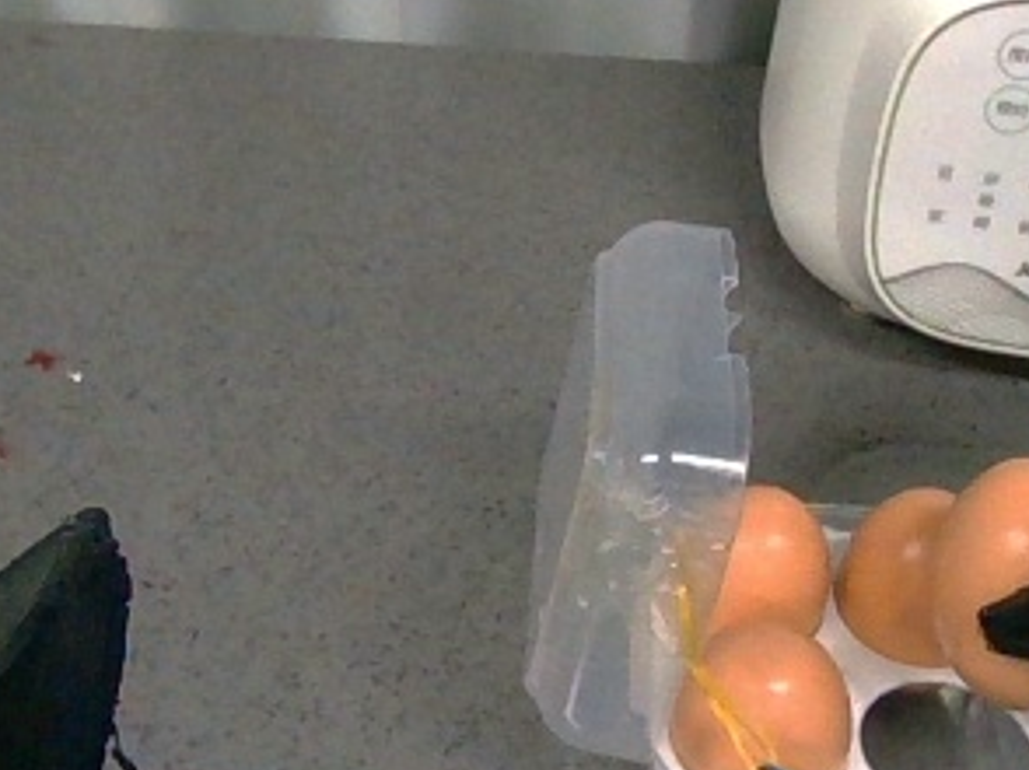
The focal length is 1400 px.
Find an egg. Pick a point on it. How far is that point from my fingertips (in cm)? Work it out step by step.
Where the fingertips would meet: pixel (691, 564), depth ≈ 10.2 cm
Egg: pixel (775, 677), depth ≈ 31.0 cm
Ahead = object depth - fingertip depth = 31.0 - 10.2 = 20.8 cm
Right of the fingertips ≈ 3.7 cm
Down from the fingertips ≈ 6.9 cm
Distance = √(ahead² + right² + down²) = √(20.8² + 3.7² + 6.9²) = 22.2 cm
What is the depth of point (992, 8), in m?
0.430
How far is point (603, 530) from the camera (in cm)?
27.7
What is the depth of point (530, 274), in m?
0.559
